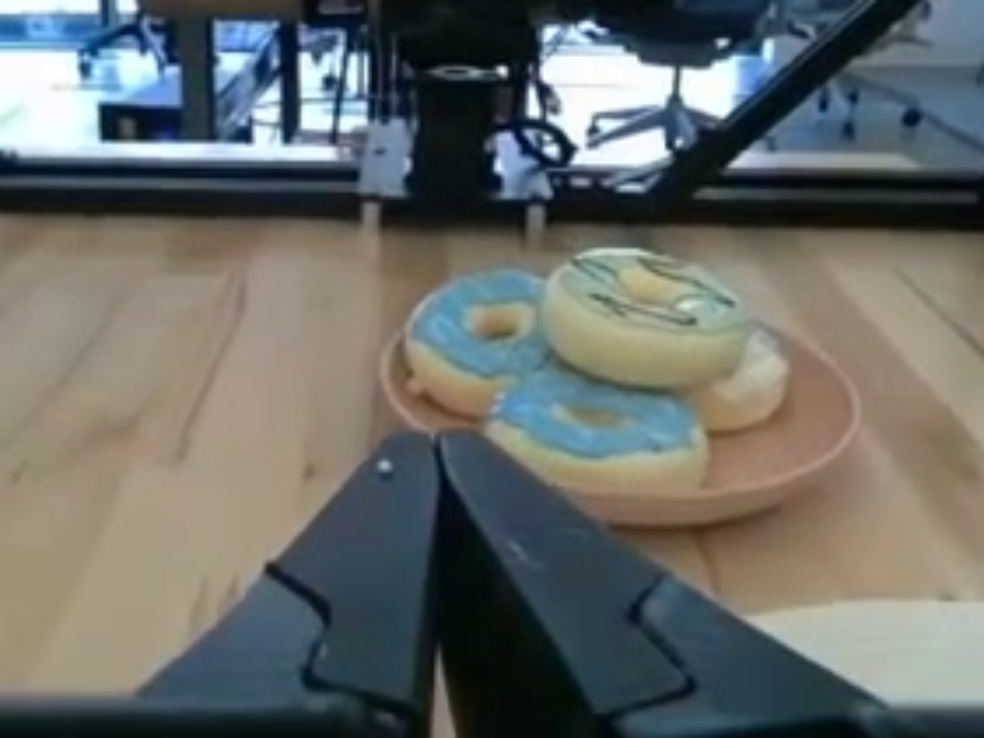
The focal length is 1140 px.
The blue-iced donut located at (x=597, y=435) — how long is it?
About 78 mm

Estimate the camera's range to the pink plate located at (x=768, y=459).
About 443 mm

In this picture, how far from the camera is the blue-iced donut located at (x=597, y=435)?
About 409 mm

